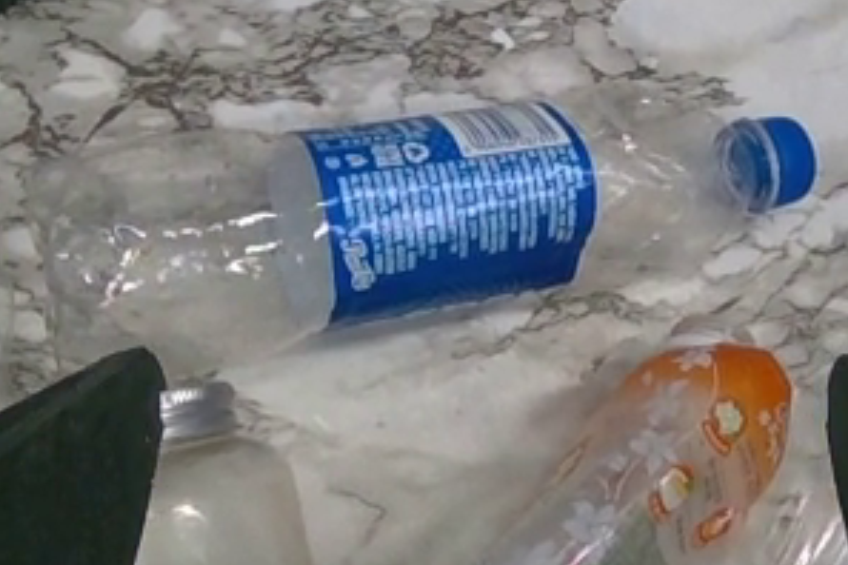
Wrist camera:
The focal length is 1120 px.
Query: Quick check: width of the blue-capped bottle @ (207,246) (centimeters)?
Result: 5cm
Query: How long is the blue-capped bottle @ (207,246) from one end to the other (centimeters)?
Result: 23cm
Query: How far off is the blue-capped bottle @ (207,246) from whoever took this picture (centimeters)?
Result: 30cm
